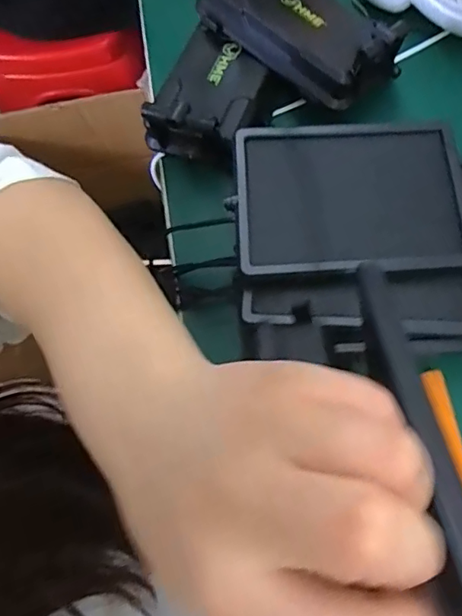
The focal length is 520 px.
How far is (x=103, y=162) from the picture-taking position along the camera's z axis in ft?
3.675

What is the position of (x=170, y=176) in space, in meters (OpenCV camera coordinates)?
(-0.051, -0.122, 0.475)

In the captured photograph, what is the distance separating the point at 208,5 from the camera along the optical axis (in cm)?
45.4

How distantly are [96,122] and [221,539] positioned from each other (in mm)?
921

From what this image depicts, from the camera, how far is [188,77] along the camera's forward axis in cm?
44.0

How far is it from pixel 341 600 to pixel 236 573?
0.027m

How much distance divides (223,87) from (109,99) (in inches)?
19.95

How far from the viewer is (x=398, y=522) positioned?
0.116 metres

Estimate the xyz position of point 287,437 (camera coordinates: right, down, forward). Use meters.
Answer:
(0.017, 0.034, 0.143)

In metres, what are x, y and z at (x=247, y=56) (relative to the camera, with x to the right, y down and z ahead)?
(0.017, -0.225, 0.441)

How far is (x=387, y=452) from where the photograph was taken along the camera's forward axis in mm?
130

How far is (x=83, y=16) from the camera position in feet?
2.761

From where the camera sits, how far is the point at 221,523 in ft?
0.464

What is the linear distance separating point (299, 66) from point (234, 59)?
63 millimetres

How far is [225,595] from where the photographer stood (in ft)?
0.453

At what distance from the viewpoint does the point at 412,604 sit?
0.138 meters
